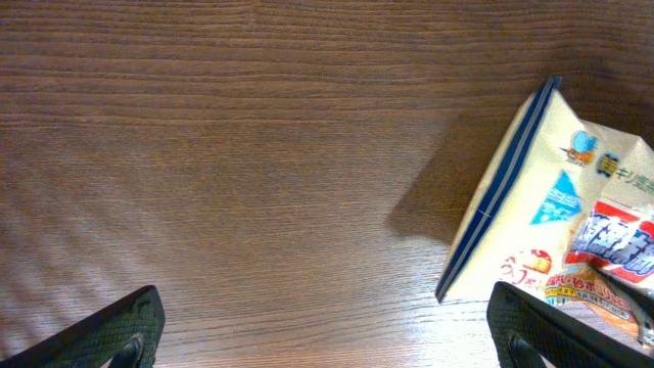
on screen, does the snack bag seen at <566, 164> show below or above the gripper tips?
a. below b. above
b. above
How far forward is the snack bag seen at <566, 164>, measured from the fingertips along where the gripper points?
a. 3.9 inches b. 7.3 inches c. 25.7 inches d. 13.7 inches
a. 3.9 inches
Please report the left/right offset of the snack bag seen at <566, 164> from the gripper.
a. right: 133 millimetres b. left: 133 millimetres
a. right: 133 millimetres
